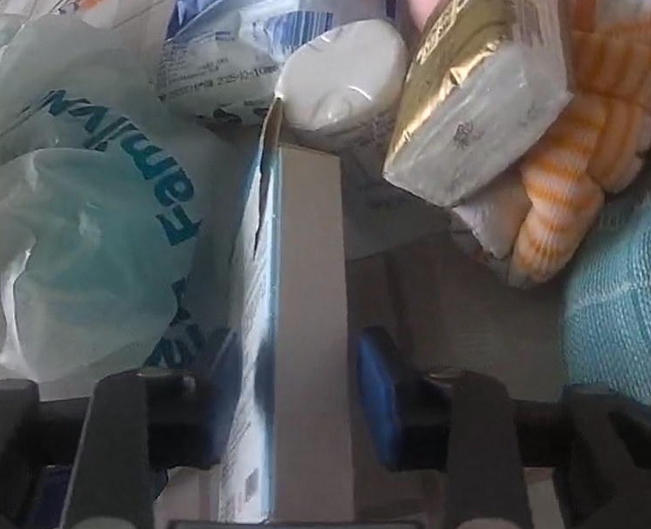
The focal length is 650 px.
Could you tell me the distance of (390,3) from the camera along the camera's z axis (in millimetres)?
250

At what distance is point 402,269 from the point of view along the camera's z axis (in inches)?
9.06

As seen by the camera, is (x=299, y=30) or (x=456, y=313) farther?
(x=299, y=30)

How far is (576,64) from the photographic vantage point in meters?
0.166

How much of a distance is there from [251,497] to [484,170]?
0.097 meters

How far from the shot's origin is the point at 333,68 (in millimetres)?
206

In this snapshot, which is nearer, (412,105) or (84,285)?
(412,105)

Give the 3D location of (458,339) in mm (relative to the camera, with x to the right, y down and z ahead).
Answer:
(42, 24, 207)

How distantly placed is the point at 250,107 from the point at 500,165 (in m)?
0.142

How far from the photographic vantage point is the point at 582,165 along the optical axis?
0.160 m

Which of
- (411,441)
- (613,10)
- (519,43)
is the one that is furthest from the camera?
(613,10)

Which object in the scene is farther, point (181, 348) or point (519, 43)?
point (181, 348)

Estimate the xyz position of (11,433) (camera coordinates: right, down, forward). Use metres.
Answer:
(-0.041, 0.023, 0.078)

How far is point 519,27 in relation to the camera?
0.141 m

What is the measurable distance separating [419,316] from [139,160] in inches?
4.53

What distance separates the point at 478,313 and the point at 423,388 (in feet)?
0.374

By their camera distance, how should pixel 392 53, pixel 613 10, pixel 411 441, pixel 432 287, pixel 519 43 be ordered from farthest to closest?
pixel 432 287, pixel 392 53, pixel 613 10, pixel 519 43, pixel 411 441

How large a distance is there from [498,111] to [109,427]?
11.2cm

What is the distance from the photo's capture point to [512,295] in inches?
8.10

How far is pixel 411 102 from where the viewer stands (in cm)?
16.8

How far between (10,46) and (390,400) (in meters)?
0.252

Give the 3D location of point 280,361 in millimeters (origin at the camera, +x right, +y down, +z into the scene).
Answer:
(-10, 22, 149)

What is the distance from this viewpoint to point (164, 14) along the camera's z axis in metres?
0.418
